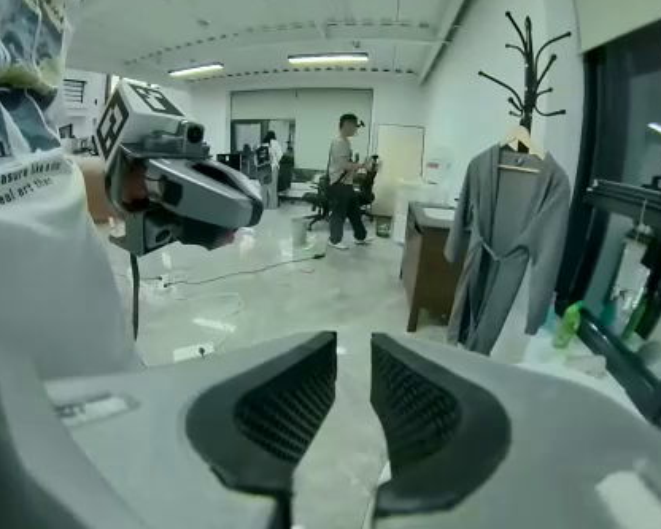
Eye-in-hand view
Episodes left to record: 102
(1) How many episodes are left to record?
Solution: There are 102 episodes left to record.
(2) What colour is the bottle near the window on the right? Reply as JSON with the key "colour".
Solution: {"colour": "green"}
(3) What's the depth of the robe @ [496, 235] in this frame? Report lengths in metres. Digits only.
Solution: 0.78
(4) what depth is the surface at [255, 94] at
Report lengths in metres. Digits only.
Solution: 4.25
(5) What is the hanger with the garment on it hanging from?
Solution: The hanger is hanging from the black coat rack with curved hooks.
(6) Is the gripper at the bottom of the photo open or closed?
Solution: The gripper is open, with a gap between its two black fingers.
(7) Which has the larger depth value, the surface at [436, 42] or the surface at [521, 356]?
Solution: surface at [436, 42]
